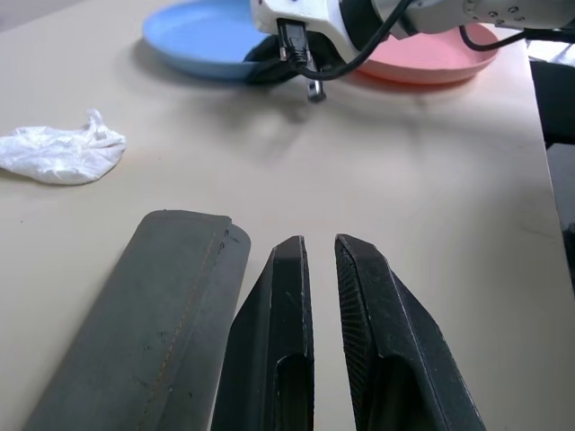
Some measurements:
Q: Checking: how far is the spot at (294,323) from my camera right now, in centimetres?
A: 6.2 cm
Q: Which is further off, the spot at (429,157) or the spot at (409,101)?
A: the spot at (409,101)
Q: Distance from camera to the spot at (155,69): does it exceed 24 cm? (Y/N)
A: Y
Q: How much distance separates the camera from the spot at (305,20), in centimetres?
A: 23.8 cm
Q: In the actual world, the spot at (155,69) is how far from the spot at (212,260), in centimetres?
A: 26.4 cm
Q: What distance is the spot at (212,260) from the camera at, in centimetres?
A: 17.3 cm
